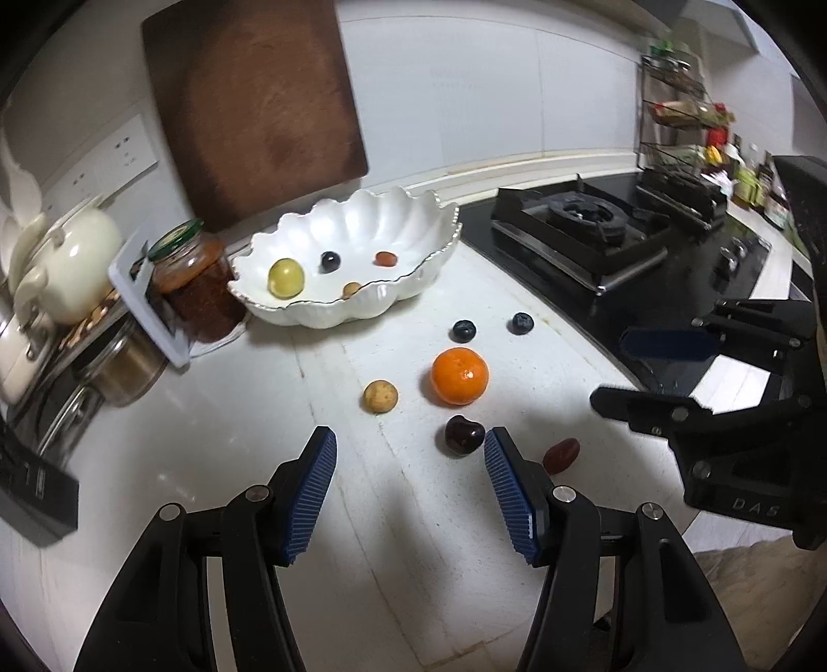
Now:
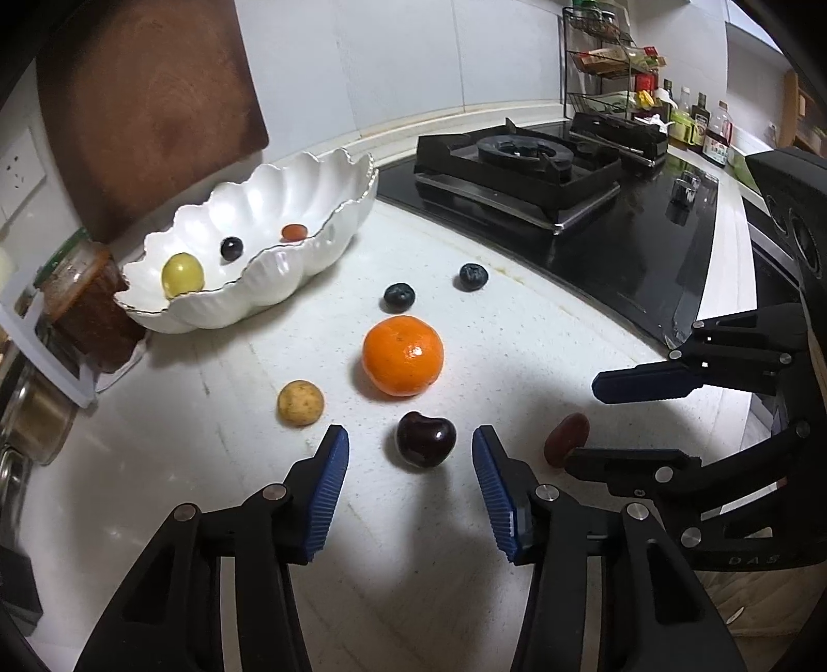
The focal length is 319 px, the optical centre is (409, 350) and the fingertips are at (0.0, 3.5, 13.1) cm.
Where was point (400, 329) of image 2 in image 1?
[461, 357]
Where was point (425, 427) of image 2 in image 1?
[466, 427]
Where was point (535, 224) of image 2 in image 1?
[582, 284]
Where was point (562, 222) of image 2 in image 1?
[605, 285]
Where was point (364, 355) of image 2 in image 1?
[432, 371]
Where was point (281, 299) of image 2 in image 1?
[373, 316]
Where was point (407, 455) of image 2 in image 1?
[449, 443]
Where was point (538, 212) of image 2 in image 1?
[586, 274]
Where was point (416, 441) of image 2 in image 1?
[458, 435]
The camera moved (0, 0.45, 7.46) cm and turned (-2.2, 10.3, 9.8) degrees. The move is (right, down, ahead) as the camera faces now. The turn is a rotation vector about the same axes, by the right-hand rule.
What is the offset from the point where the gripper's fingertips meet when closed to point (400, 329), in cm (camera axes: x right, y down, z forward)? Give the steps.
Match in image 1: (461, 357)
Lens distortion: small
With the camera's turn undone = (461, 357) rotated by (2.2, -10.3, -9.8) degrees = (403, 341)
Parallax in y = 341 - 329 = 12 px
Pixels from centre = 341 - 350 = -9 px
Depth = (focal length * move down - pixels from centre * move ahead) / parallax = (319 * 0.45 - (-9) * 7.46) / 12 = (143.55 - (-67.14)) / 12 = 210.69 / 12 = 17.6 cm
Right of the camera = (x - centre x) * depth / focal length = (400 - 409) * 17.6 / 319 = -0.5 cm
Down from the camera = (y - centre y) * depth / focal length = (329 - 350) * 17.6 / 319 = -1.2 cm
Offset = (right, down, depth) - fingertips = (-0.5, -1.2, 17.6) - (0.0, 3.5, 13.1) = (-0.5, -4.7, 4.5) cm
Between the fingers? no
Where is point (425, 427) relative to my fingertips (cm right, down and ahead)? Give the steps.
Match in image 1: (466, 427)
Lens distortion: too large to triangulate
Depth ~ 14.6 cm
Right of the camera = (x - centre x) * depth / focal length = (425 - 409) * 14.6 / 319 = 0.7 cm
Down from the camera = (y - centre y) * depth / focal length = (427 - 350) * 14.6 / 319 = 3.5 cm
Offset = (right, down, depth) - fingertips = (0.7, 3.5, 14.6) - (0.0, 3.5, 13.1) = (0.7, 0.0, 1.5) cm
Between the fingers? maybe
